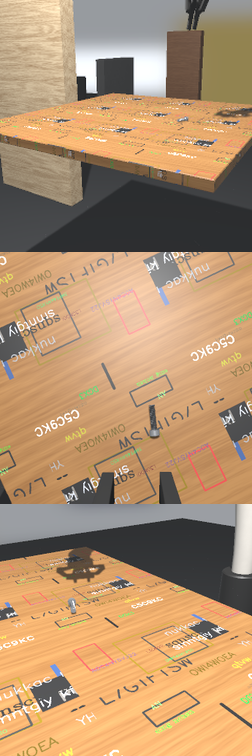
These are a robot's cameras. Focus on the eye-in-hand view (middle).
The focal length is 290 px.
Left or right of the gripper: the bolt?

right

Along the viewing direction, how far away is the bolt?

43 cm

